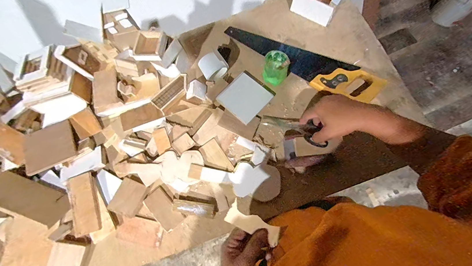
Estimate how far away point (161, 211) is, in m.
0.451
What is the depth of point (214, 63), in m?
0.499
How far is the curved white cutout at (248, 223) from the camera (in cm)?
35.7
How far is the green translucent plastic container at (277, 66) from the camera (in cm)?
49.8
